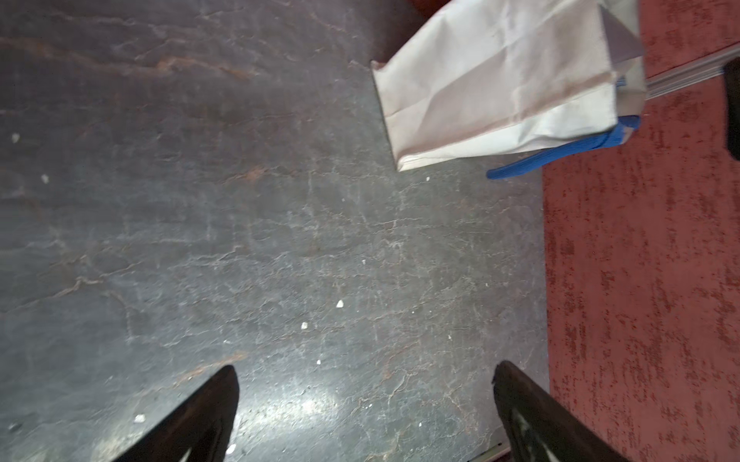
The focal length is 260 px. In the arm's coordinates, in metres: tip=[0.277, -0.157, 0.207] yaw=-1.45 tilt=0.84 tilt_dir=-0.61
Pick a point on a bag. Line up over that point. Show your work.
Bag: pixel (512, 76)
Where the gripper would land: (247, 306)
Offset right in the image ~ 0.206 m
Offset up in the image ~ 0.216 m
Image right, in the arm's axes = (cos(yaw), sin(yaw)) = (cos(-1.45), sin(-1.45)) = (0.121, -0.993)
Image up, in the arm's axes = (-sin(yaw), cos(yaw)) = (0.993, 0.121)
Move = offset right * image right + offset up * image up = 0.206 * (0.121, -0.993) + 0.216 * (0.993, 0.121) = (0.239, -0.178) m
Goal = tip + move = (0.277, -0.157) + (0.239, -0.178) = (0.516, -0.335) m
Distance to move = sqrt(0.239**2 + (-0.178)**2) = 0.298 m
Lined up before the move (within 0.02 m)? 0.298 >= 0.02, so no
